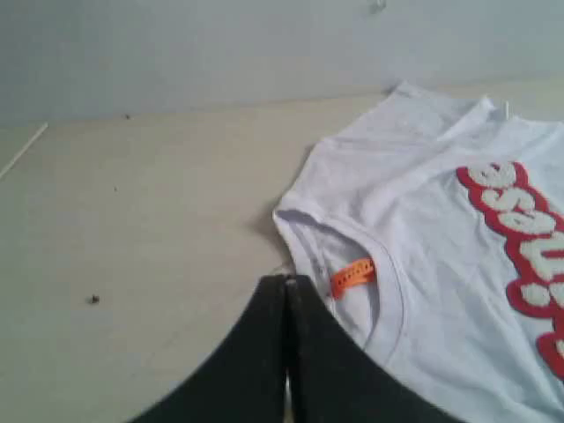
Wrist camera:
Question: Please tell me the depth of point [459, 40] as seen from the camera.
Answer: approximately 64.2 cm

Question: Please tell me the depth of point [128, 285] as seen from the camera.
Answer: approximately 38.5 cm

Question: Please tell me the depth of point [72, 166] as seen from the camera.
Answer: approximately 58.3 cm

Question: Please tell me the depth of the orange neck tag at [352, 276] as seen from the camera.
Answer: approximately 35.3 cm

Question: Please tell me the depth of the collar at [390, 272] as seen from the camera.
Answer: approximately 35.9 cm

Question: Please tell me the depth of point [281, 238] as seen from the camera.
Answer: approximately 41.8 cm

